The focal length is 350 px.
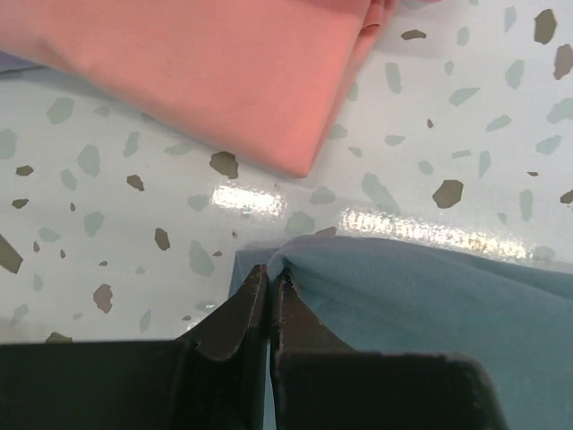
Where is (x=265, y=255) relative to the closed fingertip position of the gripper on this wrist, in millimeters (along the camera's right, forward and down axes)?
(-7, 54, -3)

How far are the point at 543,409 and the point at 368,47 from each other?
228 millimetres

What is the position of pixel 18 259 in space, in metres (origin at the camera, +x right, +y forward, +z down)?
(-0.168, 0.211, 0.025)

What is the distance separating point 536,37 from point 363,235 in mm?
153

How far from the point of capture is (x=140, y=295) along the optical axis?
206 millimetres

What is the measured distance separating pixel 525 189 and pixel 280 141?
143mm

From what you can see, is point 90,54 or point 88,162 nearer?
point 90,54

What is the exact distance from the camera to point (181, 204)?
207 millimetres

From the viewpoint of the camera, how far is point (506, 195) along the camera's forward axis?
0.197 meters

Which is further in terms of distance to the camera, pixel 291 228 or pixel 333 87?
pixel 291 228

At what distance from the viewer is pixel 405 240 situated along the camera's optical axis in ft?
0.654

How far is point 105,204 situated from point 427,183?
0.628 feet

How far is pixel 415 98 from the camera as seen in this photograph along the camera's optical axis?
0.202 m

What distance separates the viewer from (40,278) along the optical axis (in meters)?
0.210

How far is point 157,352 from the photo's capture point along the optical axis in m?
0.033

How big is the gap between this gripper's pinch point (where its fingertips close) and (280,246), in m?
0.055

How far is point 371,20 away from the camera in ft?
0.597

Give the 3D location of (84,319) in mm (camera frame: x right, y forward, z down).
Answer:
(-125, 207, 61)

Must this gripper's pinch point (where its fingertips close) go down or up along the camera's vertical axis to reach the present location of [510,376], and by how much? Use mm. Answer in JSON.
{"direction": "down", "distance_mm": 69}

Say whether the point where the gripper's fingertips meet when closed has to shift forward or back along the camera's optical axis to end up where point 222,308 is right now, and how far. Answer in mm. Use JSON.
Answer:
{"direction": "back", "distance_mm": 50}

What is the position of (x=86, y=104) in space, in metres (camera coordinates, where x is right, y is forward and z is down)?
(-0.127, 0.213, -0.070)

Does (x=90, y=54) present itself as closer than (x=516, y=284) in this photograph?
Yes

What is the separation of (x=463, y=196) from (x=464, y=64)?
0.077 meters

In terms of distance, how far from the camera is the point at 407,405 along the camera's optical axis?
30 millimetres

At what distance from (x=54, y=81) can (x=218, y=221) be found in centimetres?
13.7
